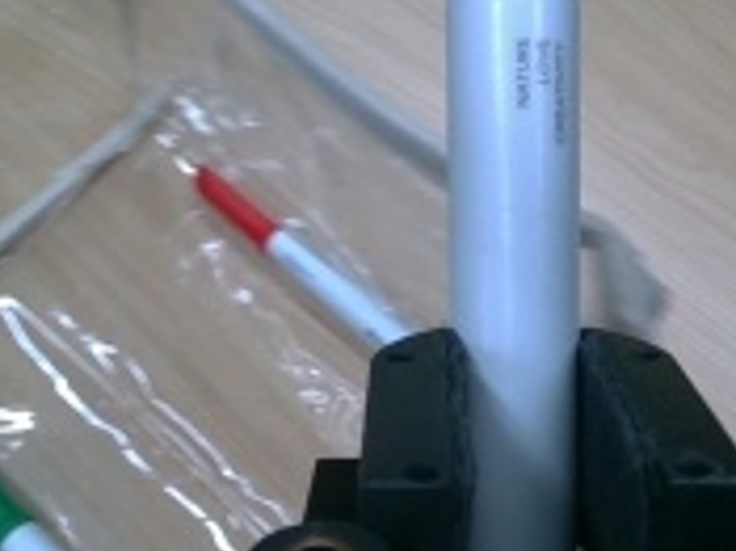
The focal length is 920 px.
Point to a marker, then give the depth in cm.
(515, 237), 10.8cm
